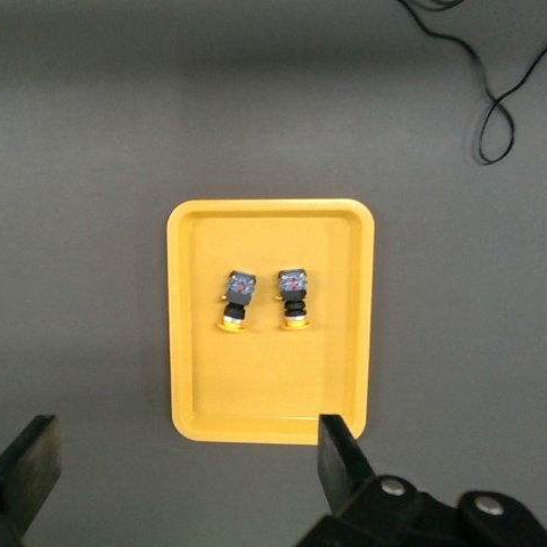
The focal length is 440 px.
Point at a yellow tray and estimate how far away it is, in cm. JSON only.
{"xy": [258, 384], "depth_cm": 62.8}
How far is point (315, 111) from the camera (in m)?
0.569
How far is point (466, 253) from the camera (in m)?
0.575
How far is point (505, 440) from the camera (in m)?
0.606
